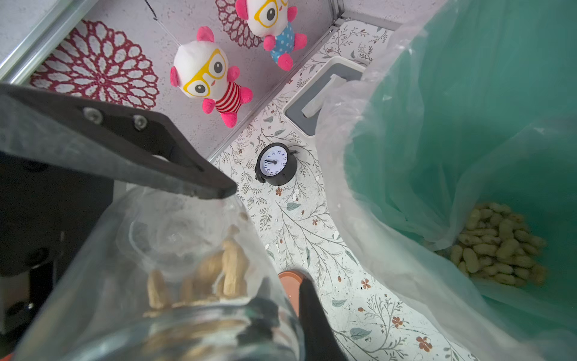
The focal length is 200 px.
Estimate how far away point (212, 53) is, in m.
0.43
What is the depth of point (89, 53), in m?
0.40
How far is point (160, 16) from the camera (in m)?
0.43
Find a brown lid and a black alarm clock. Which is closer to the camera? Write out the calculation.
Brown lid: at (291, 277), depth ≈ 36.4 cm
Black alarm clock: at (275, 169), depth ≈ 44.8 cm
Depths: 36.4 < 44.8
Answer: brown lid
